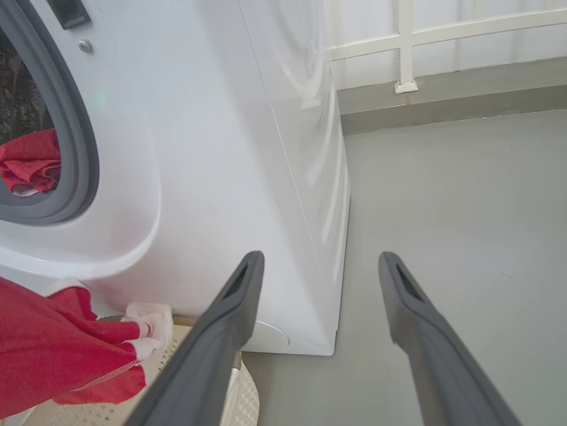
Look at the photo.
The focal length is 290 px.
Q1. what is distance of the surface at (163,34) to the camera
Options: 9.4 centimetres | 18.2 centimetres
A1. 18.2 centimetres

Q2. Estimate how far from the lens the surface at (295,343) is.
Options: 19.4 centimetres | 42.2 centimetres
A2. 42.2 centimetres

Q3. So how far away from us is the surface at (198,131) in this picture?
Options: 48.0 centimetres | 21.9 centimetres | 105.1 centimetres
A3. 21.9 centimetres

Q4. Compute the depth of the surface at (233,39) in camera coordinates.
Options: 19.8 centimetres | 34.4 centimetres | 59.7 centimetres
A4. 19.8 centimetres

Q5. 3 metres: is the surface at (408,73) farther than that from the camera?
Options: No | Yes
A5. No

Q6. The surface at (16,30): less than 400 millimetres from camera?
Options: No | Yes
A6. Yes

